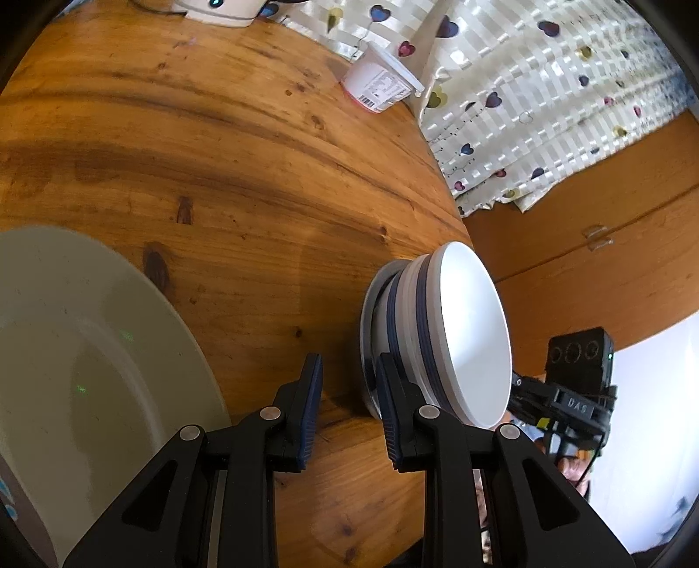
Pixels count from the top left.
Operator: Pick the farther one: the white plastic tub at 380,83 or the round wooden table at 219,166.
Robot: white plastic tub
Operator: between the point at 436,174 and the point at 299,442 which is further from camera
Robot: point at 436,174
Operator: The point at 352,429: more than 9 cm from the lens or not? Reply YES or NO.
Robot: YES
